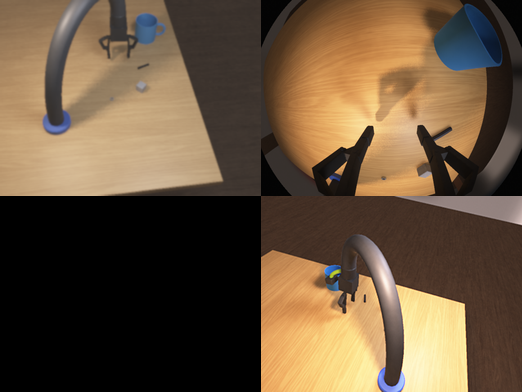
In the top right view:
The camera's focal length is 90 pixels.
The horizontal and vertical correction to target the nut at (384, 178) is 27mm to the left and 179mm down.
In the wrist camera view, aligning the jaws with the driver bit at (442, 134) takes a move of 93mm to the right and 27mm down.
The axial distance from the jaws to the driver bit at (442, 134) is 18mm.
